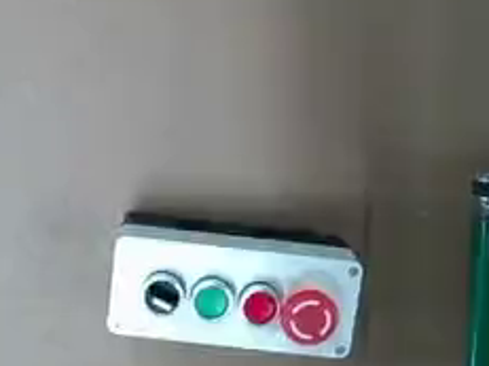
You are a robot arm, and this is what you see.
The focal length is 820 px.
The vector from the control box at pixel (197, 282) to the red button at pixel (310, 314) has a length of 78 mm.
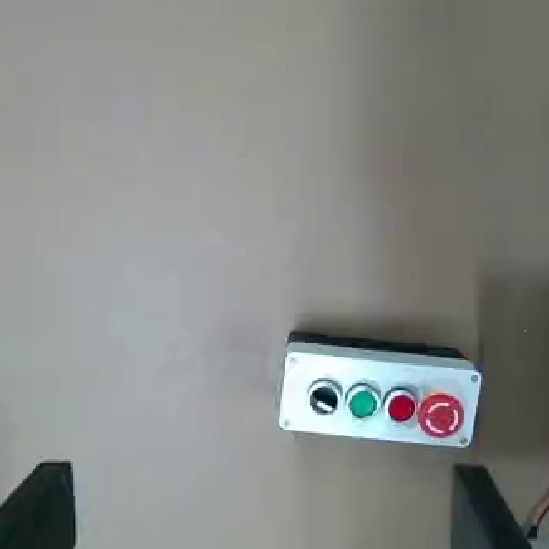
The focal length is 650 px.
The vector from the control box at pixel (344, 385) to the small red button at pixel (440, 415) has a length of 84 mm.
